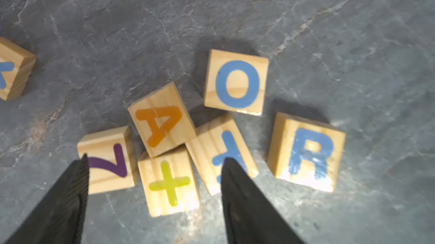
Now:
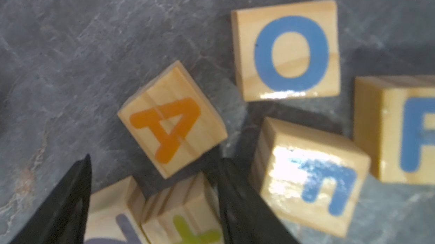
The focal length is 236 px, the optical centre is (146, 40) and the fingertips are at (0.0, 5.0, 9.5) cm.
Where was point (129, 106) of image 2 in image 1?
[136, 104]
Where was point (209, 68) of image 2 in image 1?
[188, 82]
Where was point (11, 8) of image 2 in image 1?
[67, 7]
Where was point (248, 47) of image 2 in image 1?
[214, 72]
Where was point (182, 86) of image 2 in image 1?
[173, 98]
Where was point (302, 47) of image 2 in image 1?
[245, 81]
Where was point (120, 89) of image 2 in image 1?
[126, 81]
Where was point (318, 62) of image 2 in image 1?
[252, 92]
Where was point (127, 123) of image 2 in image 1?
[133, 115]
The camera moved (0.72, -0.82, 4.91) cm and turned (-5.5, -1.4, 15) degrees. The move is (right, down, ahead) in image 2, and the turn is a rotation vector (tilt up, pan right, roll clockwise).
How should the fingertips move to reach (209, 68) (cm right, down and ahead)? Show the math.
Same point in image 1: (188, 82)
Lens distortion: small
Without the rotation = (188, 82) rotated by (5.5, 1.4, -15) degrees = (200, 46)
Disparity in y = 46 − 68 = -22 px
Pixels from centre = 46 − 40 = 6 px
Depth = (focal length × move down − pixels from centre × move ahead) ÷ disparity = (236 × (-0.82) − 6 × 4.91) ÷ (-22) = (-193.52 − 29.46) ÷ (-22) = -222.98 ÷ (-22) = 10.1 cm
Right of the camera = (x − centre x) × depth ÷ focal length = (209 − 146) × 10.1 ÷ 236 = 2.7 cm
Down from the camera = (y − centre y) × depth ÷ focal length = (68 − 40) × 10.1 ÷ 236 = 1.2 cm
Offset = (right, down, depth) − fingertips = (2.7, 1.2, 10.1) − (0.0, 5.0, 9.5) = (2.7, -3.8, 0.6) cm
Between the fingers? no
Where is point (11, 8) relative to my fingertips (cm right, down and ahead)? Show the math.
Same point in image 1: (67, 7)
Lens distortion: small
Without the rotation = (67, 7) rotated by (5.5, 1.4, -15) degrees = (63, 5)
Disparity in x = 63 − 11 = 52 px
Pixels from centre = 63 − 146 = -83 px
Depth = (focal length × move right − pixels from centre × move ahead) ÷ disparity = (236 × 0.72 − (-83) × 4.91) ÷ 52 = (169.92 − (-407.53)) ÷ 52 = 577.45 ÷ 52 = 11.1 cm
Right of the camera = (x − centre x) × depth ÷ focal length = (11 − 146) × 11.1 ÷ 236 = -6.3 cm
Down from the camera = (y − centre y) × depth ÷ focal length = (8 − 40) × 11.1 ÷ 236 = -1.5 cm
Offset = (right, down, depth) − fingertips = (-6.3, -1.5, 11.1) − (0.0, 5.0, 9.5) = (-6.3, -6.5, 1.6) cm
Between the fingers? no
